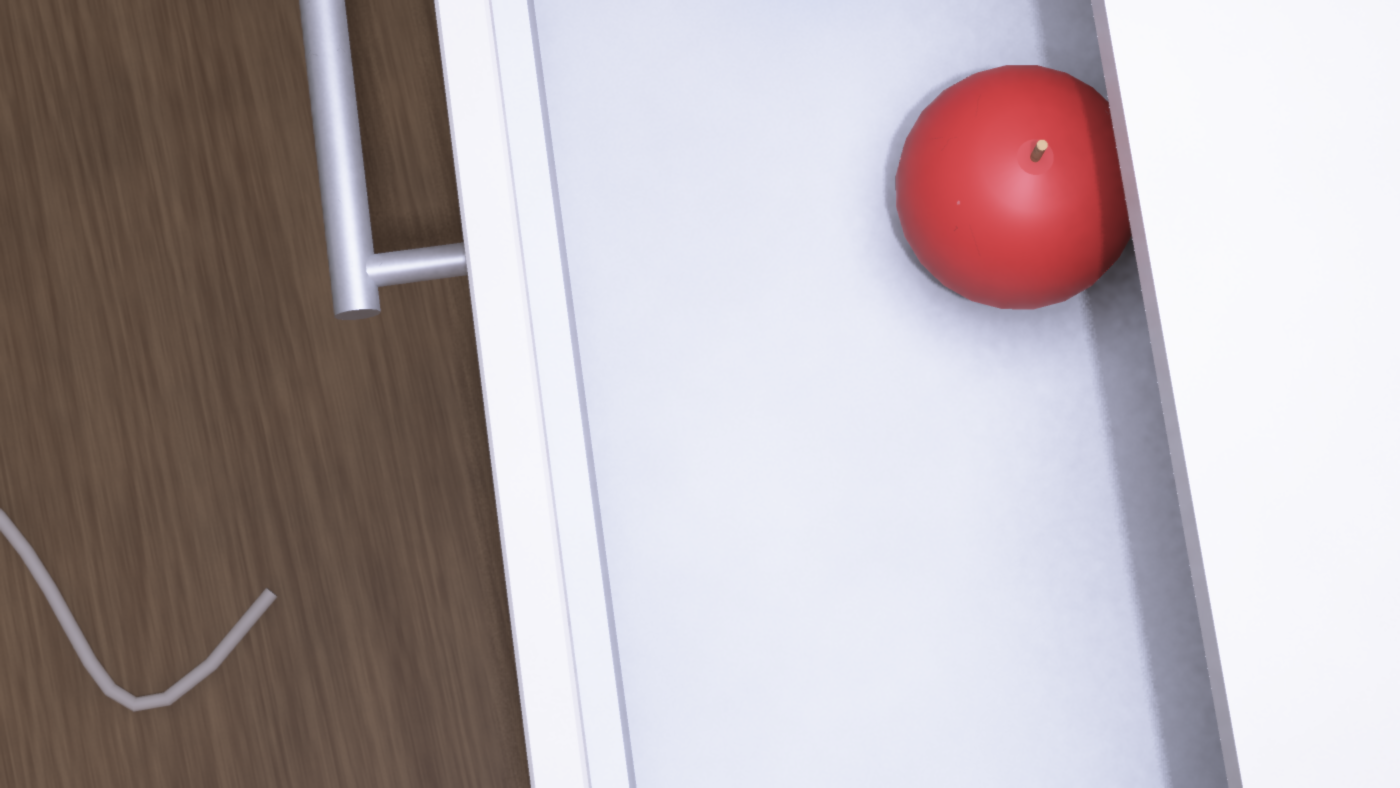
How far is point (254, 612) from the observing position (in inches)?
34.07

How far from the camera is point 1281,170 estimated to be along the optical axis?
1.546ft

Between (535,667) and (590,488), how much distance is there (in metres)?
0.045

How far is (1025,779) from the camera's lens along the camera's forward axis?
547 mm

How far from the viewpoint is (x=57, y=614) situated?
2.839ft

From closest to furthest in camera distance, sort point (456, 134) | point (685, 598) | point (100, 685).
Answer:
point (456, 134)
point (685, 598)
point (100, 685)

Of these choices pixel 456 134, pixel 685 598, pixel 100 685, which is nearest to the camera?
pixel 456 134

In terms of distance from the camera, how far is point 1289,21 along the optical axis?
1.565ft

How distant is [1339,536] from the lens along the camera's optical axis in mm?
458

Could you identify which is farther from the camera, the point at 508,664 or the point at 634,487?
the point at 508,664

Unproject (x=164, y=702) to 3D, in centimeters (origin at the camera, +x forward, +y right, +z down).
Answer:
(86.0, -20.9, 12.0)

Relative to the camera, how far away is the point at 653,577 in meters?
0.554

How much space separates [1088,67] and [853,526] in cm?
13.6

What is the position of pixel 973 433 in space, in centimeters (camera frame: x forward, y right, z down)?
(56.1, 6.9, 1.0)

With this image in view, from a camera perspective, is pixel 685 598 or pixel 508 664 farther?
pixel 508 664

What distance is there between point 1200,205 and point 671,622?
17.1cm

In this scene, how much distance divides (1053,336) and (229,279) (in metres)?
0.433

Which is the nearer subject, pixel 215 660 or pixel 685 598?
pixel 685 598

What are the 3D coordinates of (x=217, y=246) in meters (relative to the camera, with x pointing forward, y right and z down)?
(0.896, -0.196, -0.060)

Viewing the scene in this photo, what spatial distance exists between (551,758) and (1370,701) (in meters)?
0.170

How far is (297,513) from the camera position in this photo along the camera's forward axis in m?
0.878

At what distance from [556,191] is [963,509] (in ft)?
0.426

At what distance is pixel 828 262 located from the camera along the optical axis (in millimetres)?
568
